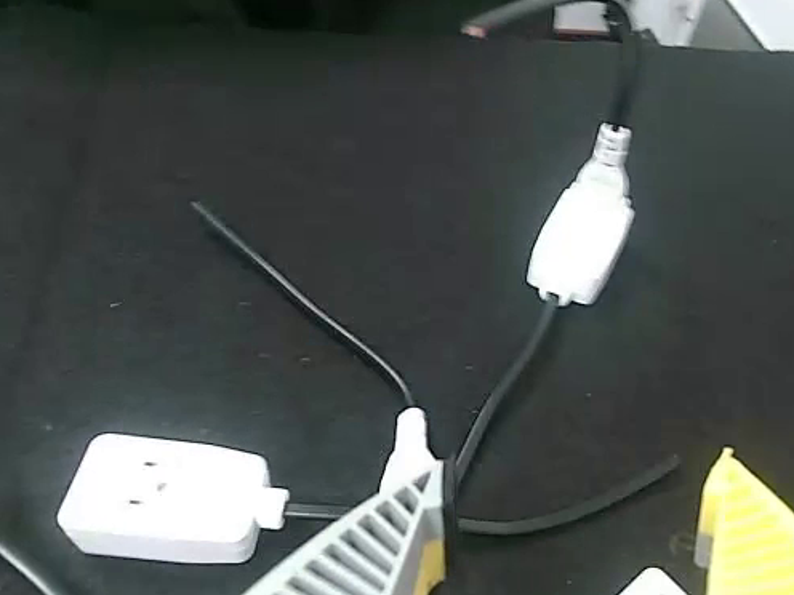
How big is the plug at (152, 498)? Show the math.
Physical span ≈ 5.6 cm
Edge pixels: (67, 489), (282, 513)
Span in pixels = √((282 − 67)² + (513 − 489)²) = 216 px
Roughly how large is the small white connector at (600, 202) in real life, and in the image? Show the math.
Physical span ≈ 6.2 cm
Edge pixels: (554, 295), (627, 149)
Span in pixels = √((627 − 554)² + (295 − 149)²) = 163 px
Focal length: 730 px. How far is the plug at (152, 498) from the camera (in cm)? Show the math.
Depth = focal length × physical span / span in pixels = 730 × 5.6 / 216 = 18.9 cm
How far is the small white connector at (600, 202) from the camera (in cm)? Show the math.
Depth = focal length × physical span / span in pixels = 730 × 6.2 / 163 = 27.8 cm
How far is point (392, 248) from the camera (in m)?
0.295
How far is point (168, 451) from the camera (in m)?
0.207
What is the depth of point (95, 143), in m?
0.308
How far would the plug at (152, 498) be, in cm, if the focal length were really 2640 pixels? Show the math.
Depth = focal length × physical span / span in pixels = 2640 × 5.6 / 216 = 68.4 cm
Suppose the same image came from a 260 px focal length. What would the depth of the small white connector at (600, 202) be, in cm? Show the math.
Depth = focal length × physical span / span in pixels = 260 × 6.2 / 163 = 9.9 cm
